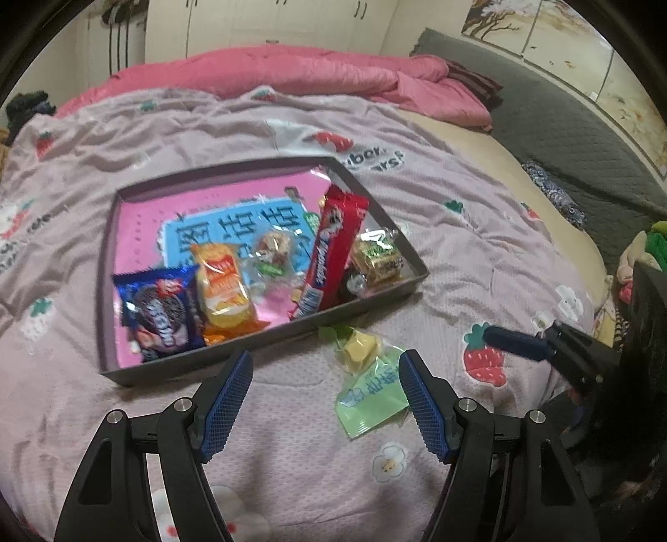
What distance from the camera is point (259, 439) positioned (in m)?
0.154

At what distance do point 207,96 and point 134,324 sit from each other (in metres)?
0.571

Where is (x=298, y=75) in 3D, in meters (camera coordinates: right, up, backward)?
(-0.083, 0.588, -0.540)

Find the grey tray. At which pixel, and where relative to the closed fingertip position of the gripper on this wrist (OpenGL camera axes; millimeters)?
[175,370], offset (-111, -27, -25)

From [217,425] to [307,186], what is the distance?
30.8 cm

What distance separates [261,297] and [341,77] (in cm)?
78.4

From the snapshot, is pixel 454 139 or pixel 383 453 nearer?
pixel 383 453

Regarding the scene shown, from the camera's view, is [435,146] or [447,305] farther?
[435,146]

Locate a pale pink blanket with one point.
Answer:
(291,458)

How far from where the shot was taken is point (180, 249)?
22.5cm

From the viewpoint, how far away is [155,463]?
0.116 meters

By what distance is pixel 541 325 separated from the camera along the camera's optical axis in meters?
0.262

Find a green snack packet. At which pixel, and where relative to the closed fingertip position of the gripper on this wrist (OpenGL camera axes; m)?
[369,392], offset (0.032, -0.046, -0.051)

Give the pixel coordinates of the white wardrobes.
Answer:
(267, 25)

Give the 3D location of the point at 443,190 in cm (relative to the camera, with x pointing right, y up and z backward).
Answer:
(19.1, 15.7, -37.6)

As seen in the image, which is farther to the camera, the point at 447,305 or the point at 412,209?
the point at 412,209

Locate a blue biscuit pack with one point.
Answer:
(160,313)

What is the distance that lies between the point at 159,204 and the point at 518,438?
359 mm

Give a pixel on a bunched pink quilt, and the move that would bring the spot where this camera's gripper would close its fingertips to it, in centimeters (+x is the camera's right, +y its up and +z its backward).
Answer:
[300,79], offset (-7.6, 61.0, -41.5)

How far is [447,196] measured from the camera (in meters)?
0.365

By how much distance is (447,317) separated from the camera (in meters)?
0.249

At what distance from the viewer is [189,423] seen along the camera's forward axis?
0.066 meters

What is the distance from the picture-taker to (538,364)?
0.767 feet
